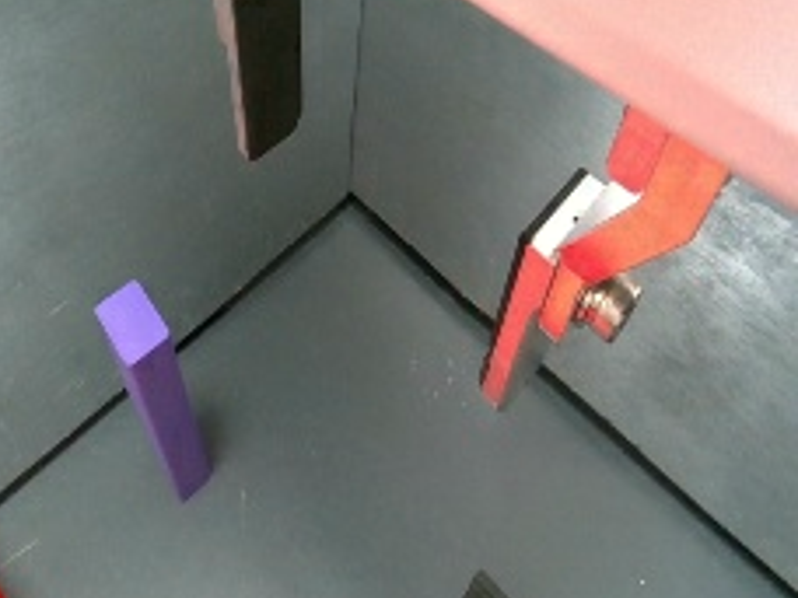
1. Width across the slim purple block, please. Measure in cm. Round it.
2 centimetres.
2. how long the slim purple block in real life
1. 21 centimetres
2. 42 centimetres
3. 87 centimetres
4. 10 centimetres
4. 10 centimetres
